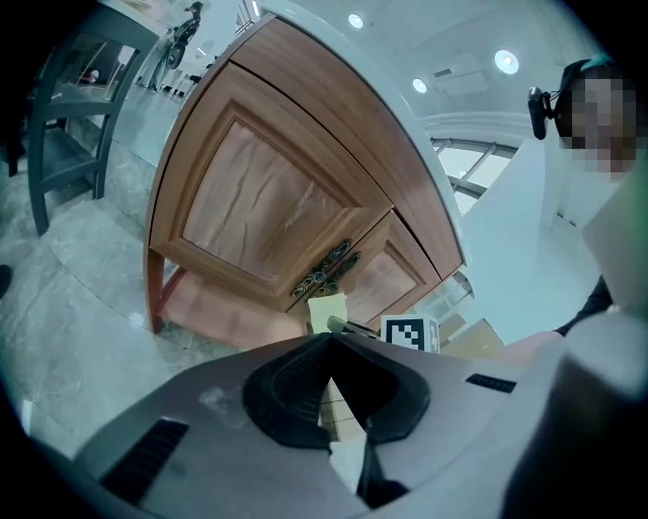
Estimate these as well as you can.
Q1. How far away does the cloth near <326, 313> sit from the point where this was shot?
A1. The camera is 30.4 centimetres from the cloth near <326, 313>.

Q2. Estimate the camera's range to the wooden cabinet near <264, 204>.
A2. 18.1 centimetres.

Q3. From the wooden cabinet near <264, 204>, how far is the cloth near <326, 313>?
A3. About 23.2 centimetres.

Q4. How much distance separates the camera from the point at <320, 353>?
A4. The depth is 9.0 centimetres.

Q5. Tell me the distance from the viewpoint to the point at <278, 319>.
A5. It's about 56.1 centimetres away.

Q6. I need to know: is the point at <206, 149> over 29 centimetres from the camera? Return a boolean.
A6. false

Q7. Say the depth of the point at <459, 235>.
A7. I'd say 25.5 centimetres.

